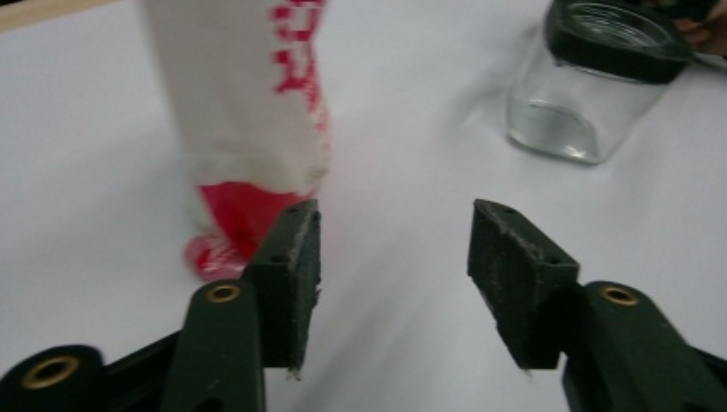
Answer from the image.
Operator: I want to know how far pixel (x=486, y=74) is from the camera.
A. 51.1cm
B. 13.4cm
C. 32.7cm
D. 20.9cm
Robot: C. 32.7cm
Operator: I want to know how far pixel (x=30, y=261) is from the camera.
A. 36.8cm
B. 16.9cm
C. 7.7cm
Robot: B. 16.9cm
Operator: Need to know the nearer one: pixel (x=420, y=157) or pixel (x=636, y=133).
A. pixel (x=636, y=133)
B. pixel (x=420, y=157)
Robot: B. pixel (x=420, y=157)
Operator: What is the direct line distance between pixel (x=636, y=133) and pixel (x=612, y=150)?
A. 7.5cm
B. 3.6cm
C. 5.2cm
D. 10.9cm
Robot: A. 7.5cm
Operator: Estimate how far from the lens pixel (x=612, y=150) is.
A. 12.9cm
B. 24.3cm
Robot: B. 24.3cm
